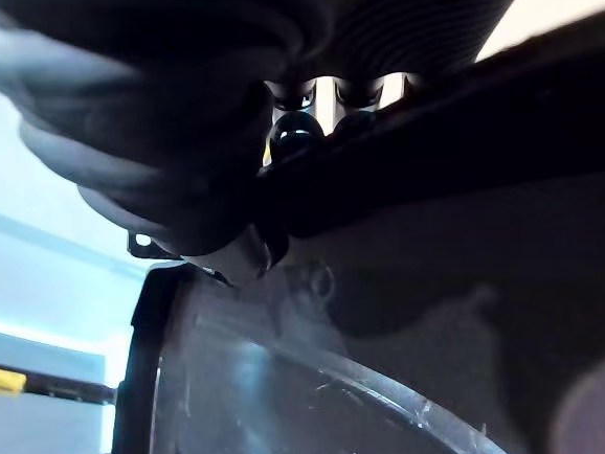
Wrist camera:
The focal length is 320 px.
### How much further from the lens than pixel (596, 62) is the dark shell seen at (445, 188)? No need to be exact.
3 centimeters behind.

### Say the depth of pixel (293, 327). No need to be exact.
Around 13 centimeters.

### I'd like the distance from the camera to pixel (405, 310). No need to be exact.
Maybe 10 centimeters.

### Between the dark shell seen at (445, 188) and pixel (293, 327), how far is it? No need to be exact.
approx 8 centimeters

